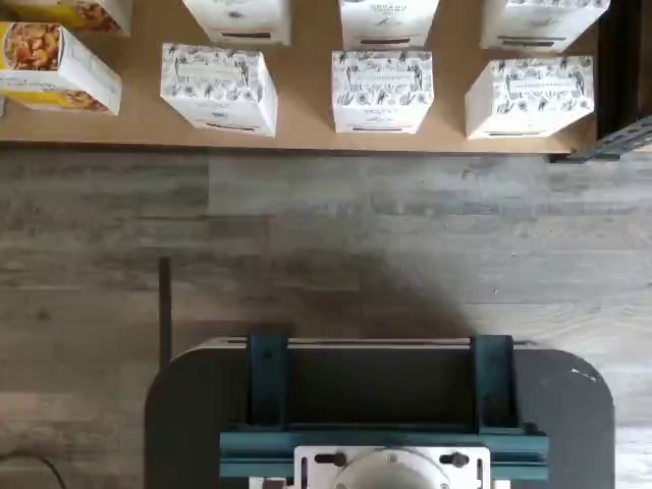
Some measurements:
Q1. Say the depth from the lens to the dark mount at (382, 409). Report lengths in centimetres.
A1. About 65.6 cm.

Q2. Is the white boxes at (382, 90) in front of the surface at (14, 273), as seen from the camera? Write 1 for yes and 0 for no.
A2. 1

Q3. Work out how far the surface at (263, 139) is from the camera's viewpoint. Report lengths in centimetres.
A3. Close to 91.2 cm.

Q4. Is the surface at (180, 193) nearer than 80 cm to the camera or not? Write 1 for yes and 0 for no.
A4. 0

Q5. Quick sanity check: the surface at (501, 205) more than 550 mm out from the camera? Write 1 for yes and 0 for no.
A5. 1

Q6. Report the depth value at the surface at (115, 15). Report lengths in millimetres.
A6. 862 mm.

